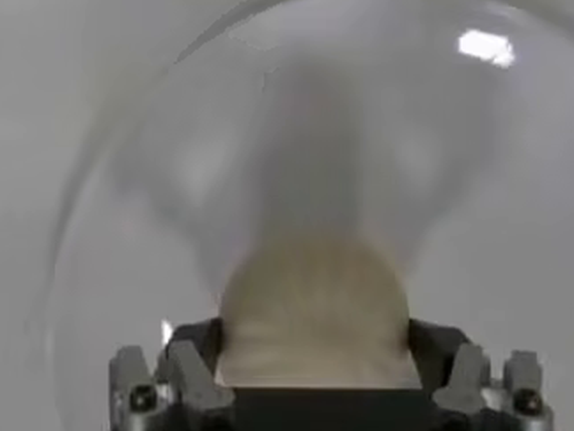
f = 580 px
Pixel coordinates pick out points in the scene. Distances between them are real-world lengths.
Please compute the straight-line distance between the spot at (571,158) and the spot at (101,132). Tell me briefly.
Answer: Best guess: 23.8 cm.
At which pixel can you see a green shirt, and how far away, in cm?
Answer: I don't see a green shirt.
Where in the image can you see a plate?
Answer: (566,222)
